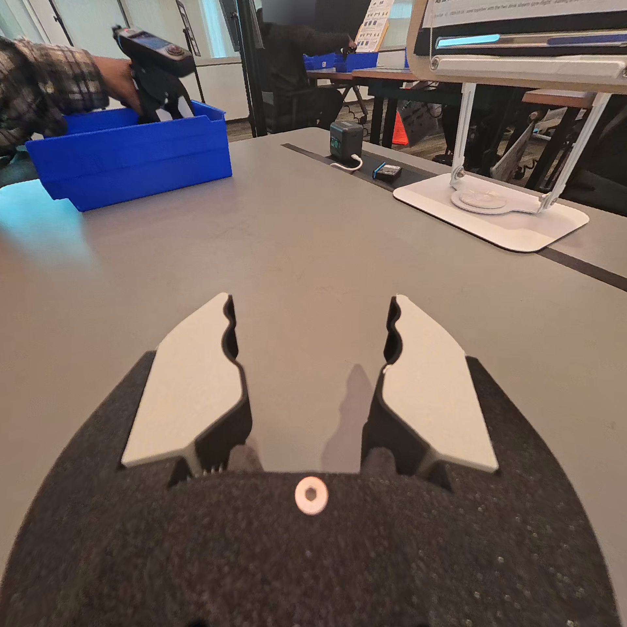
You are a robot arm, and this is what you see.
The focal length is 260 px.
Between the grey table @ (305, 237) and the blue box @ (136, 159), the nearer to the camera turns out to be the grey table.
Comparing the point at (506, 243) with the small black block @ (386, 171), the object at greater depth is the small black block @ (386, 171).
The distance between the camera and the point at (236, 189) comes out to 474 millimeters.
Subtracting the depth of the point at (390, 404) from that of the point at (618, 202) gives 725 millimeters.
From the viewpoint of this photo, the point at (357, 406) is 186 millimeters away.
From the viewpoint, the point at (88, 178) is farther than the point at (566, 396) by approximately 220 millimeters.
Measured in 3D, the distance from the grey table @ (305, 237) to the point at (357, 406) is 236 millimeters.
